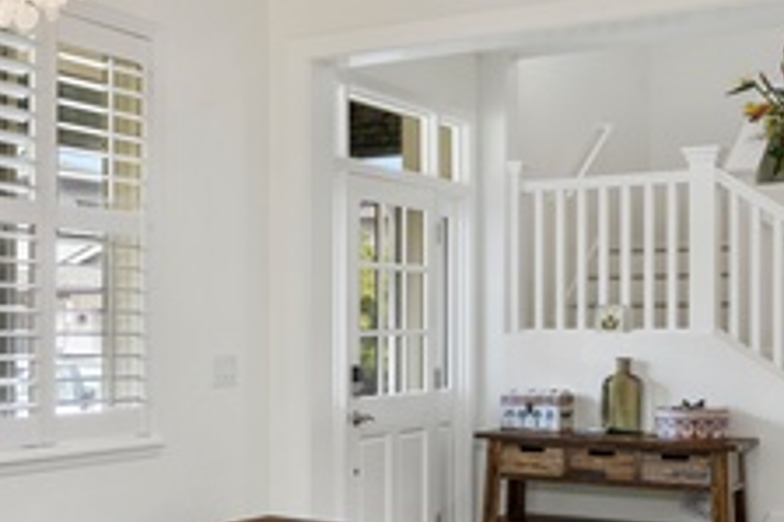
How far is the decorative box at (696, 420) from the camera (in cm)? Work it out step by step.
Opposite edges: (653, 420), (730, 420)
Real size: about 35.3 cm
Apparent size = 730 - 653 = 77 px
Focal length: about 1230 px
Depth = focal length * real size / apparent size = 1230 * 35.3 / 77 = 563.9 cm
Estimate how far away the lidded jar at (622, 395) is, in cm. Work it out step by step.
Opposite edges: (623, 356), (620, 433)
Real size: about 37.7 cm
Apparent size = sqrt((623 - 620)^2 + (433 - 356)^2) = 77 px
Depth = focal length * real size / apparent size = 1230 * 37.7 / 77 = 602.2 cm
